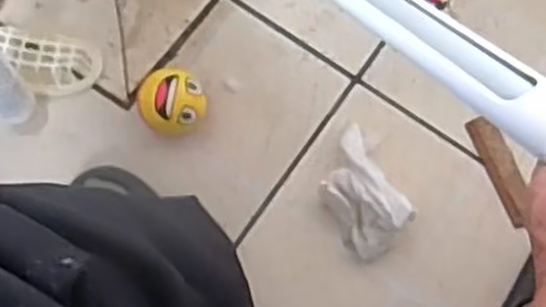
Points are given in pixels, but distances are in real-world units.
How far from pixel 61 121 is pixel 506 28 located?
0.472 metres

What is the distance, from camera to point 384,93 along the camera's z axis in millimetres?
795

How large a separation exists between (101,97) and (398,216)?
1.062 feet

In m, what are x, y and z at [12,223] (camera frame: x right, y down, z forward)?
(-0.130, 0.035, 0.399)

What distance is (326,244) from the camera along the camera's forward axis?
76.5 cm

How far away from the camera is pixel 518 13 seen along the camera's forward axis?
0.821 m

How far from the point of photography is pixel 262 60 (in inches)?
32.18

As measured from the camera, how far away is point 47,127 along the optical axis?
2.632 ft

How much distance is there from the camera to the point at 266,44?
82.1 cm

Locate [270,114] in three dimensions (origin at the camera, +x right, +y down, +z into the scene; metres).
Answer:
(-0.003, -0.040, 0.801)

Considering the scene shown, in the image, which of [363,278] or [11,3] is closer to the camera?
[363,278]

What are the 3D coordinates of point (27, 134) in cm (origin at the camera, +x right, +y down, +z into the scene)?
(-24.6, -1.9, 79.9)

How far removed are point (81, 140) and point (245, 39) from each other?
19.7 centimetres

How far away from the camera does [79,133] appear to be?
80.2 centimetres

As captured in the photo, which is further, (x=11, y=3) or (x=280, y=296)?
(x=11, y=3)

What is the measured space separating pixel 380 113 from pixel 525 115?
16.92 inches

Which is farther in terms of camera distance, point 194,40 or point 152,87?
point 194,40

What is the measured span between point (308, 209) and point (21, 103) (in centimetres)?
29.0

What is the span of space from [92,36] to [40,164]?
0.143 m

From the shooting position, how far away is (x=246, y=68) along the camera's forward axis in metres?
0.816

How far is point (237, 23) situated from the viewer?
82.9 centimetres
